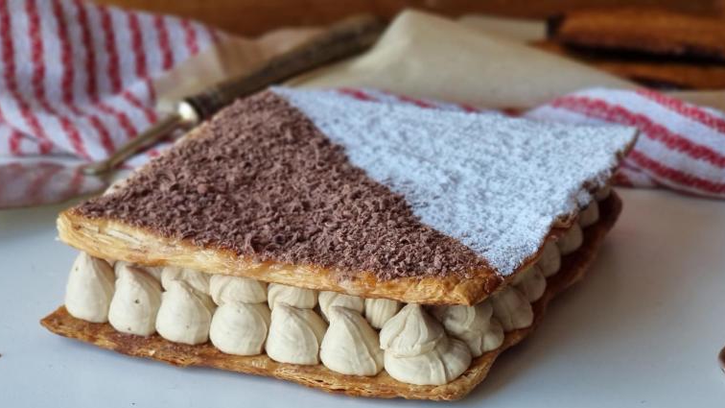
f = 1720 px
Q: What's the range from the camera to the mille-feuille pastry at [342, 241], in meters?
A: 0.595 m
Q: From the camera's point of view, which is nearer: the knife at [254, 82] or the bottom puff pastry sheet at [319, 371]?
A: the bottom puff pastry sheet
Q: From the camera, how far is the surface at [263, 405], in meters?
A: 0.599 m
Q: How far back from the lens is the surface at [161, 359], in meters?
A: 0.618 m
Q: Estimate how far from the lens the surface at [549, 189] is. In meters, please.
A: 0.635 m
Q: What is the Euclidean distance between the surface at [549, 189] and the knife at [254, 82], in meters?
A: 0.258 m
Q: Is the camera more than 1 m away from the surface at [662, 394]?
A: no
